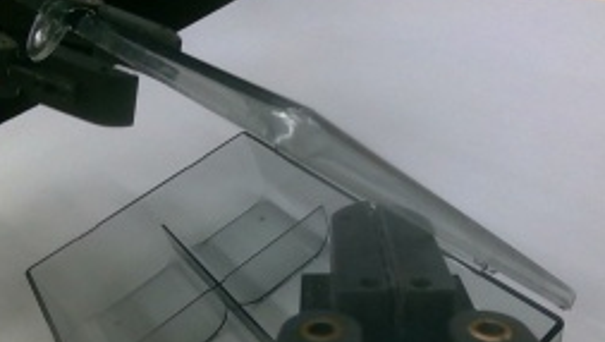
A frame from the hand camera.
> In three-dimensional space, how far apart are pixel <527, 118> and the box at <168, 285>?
21.3 cm
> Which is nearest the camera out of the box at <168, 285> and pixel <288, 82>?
The box at <168, 285>
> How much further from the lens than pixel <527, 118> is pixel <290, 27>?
19.4 cm
